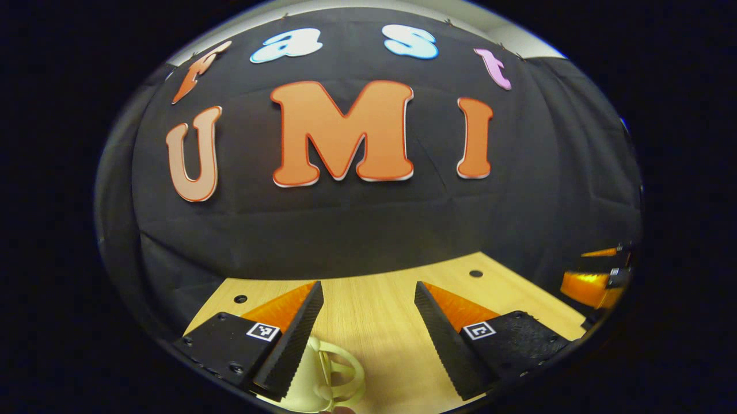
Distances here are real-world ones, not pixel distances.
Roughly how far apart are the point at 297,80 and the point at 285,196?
0.996 feet

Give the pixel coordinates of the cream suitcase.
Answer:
(323,376)

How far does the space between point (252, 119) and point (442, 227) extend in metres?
0.551

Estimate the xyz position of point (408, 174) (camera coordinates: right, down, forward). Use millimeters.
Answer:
(90, -89, 391)

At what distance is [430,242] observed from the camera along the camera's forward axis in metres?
0.467

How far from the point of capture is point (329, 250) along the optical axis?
1.430 feet

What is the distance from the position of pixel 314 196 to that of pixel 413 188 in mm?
220

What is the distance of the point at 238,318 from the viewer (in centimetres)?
6.0

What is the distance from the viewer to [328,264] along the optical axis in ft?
1.479

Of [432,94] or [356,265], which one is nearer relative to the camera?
[432,94]

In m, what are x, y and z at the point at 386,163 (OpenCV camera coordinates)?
(0.040, -0.111, 0.374)

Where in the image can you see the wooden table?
(380, 310)

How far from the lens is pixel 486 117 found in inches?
14.41

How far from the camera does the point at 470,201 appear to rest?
0.439 meters

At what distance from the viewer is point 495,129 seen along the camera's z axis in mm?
382

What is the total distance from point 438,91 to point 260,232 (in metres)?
0.583

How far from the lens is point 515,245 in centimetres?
52.9
